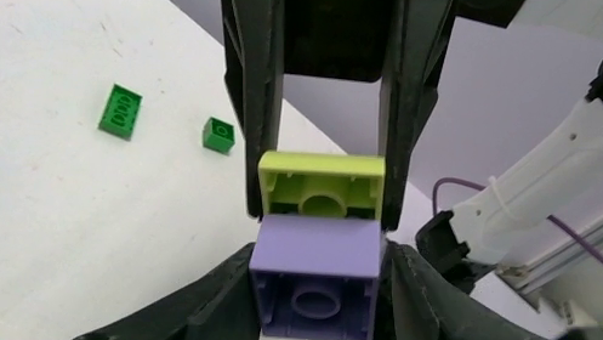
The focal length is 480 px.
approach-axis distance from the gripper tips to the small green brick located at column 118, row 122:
28.8 cm
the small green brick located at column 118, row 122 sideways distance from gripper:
Left 23.1 cm
